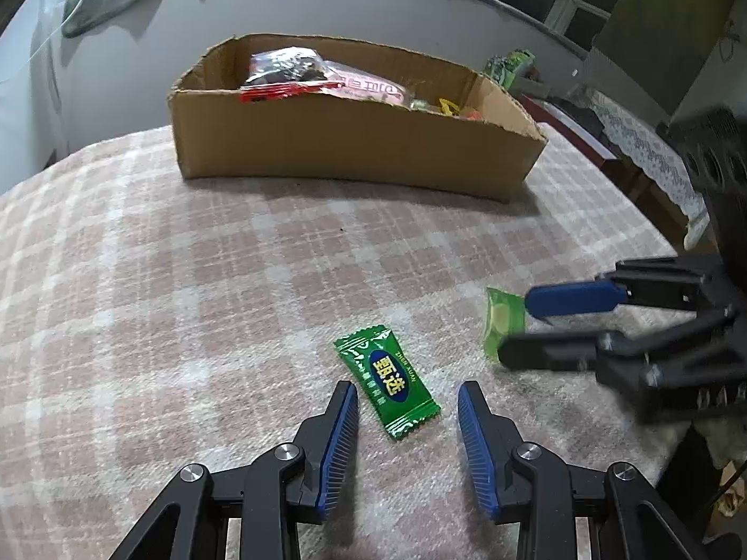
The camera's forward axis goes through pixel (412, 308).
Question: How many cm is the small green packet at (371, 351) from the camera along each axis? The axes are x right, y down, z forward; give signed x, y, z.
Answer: (-1.5, 1.9, 13.3)

